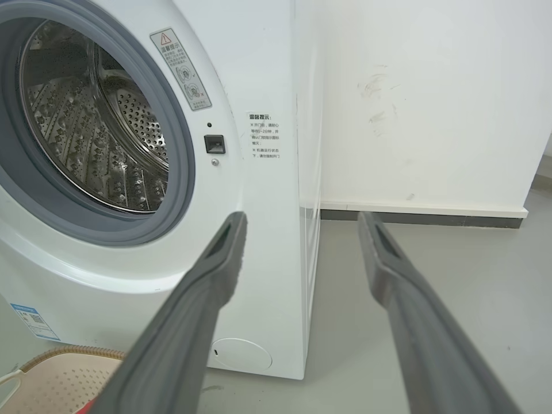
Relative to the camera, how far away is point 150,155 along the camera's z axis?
678mm

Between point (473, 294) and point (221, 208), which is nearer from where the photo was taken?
point (221, 208)

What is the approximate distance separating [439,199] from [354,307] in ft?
1.62

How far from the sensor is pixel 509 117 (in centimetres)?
74.4

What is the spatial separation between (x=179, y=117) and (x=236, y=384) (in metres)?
0.51

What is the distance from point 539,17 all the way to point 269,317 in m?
0.94

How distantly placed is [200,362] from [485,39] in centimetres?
94.4

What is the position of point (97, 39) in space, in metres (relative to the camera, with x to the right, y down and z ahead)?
(-0.186, -0.175, 0.300)

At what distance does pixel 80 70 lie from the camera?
637 mm

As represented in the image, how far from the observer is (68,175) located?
535 millimetres

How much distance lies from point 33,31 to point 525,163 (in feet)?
3.84

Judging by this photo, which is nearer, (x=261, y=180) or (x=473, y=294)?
(x=261, y=180)

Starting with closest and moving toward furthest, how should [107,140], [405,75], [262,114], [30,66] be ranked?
[262,114]
[30,66]
[107,140]
[405,75]

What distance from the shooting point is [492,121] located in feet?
2.49

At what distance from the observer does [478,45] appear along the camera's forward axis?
0.68m

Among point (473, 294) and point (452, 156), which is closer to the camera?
point (473, 294)

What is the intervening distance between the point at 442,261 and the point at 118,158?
907 mm

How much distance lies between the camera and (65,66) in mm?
592

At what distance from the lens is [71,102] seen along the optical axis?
2.033 ft

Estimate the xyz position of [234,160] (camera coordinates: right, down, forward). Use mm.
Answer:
(-48, -55, 340)

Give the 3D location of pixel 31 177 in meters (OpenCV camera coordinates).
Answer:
(-0.392, -0.048, 0.471)

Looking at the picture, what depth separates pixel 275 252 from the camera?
1.247ft

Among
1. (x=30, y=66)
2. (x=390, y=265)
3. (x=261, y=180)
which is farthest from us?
(x=30, y=66)
